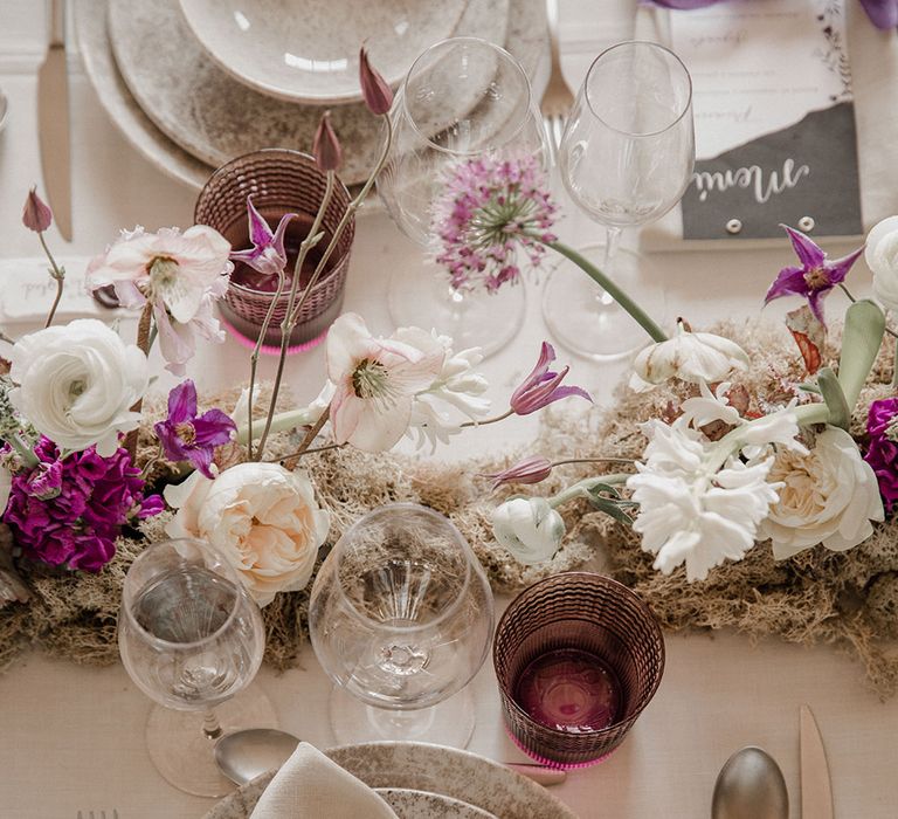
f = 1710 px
### Could you tell me how long the white rose located at column 254, row 523 is in the real world (cm)? Spell it out.
Eight centimetres.

### Find the distance between the purple textured tumbler located at column 577, row 666 and the camera. Give it in cm. Spell it out.
Ninety-three centimetres.

### Width across the crystal wine glass located at column 422, row 162, please. Give it in cm. Spell it out.
Nine centimetres.

### Estimate depth: the purple allium flower located at column 492, row 220. Give it in cm. Spell it out.
Eighty-three centimetres.

### Tell me if the purple allium flower located at column 492, row 220 would slide into a 3 centimetres opening without touching the sides.
No.

### Can you tell how far the crystal wine glass located at column 422, row 162 is from the camera (cm)? Spell it out.
Eighty-nine centimetres.

### Estimate the true distance between the purple textured tumbler located at column 577, row 666 and the purple allium flower located at column 492, row 220. Give it in cm. Spell it out.
Twenty-five centimetres.

